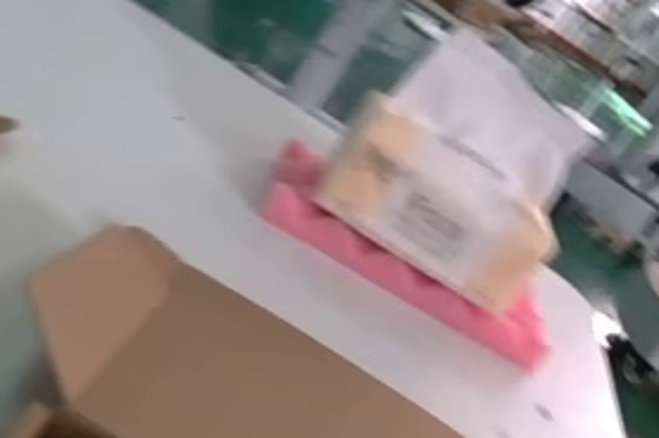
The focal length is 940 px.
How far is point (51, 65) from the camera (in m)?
0.670
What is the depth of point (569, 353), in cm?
75.9
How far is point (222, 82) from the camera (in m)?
0.812
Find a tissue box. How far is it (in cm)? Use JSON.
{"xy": [403, 184], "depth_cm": 63.3}
